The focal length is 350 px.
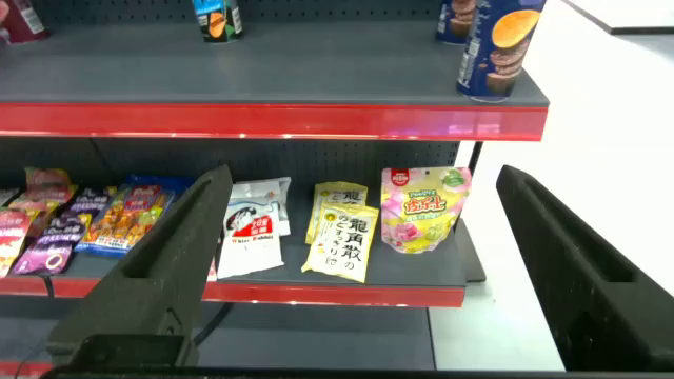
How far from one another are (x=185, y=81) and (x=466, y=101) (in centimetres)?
35.2

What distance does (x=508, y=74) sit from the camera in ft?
1.244

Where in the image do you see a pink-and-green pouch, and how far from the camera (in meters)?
(424, 208), 0.689 meters

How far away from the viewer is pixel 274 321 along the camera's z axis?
3.523ft

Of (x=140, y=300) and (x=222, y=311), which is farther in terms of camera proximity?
(x=222, y=311)

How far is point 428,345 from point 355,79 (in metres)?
0.866

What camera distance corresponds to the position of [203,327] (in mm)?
1061

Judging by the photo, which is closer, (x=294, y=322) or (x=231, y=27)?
(x=231, y=27)

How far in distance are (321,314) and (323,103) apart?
0.836 m

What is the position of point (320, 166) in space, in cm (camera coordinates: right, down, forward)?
(-4.1, -6.2, 87.7)

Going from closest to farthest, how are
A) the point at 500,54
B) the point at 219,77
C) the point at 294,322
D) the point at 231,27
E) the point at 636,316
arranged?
the point at 636,316, the point at 500,54, the point at 219,77, the point at 231,27, the point at 294,322

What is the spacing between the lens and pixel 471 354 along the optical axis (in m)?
1.123

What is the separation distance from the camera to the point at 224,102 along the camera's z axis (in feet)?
1.346

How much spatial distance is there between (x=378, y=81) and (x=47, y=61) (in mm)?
495

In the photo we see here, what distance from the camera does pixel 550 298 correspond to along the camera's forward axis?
3.81 inches

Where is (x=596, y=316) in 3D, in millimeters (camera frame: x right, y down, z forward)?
(58, 28, 77)

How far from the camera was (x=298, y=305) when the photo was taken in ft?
3.614

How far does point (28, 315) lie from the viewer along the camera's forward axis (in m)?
1.092

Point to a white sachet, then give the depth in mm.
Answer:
(253, 226), 752 mm
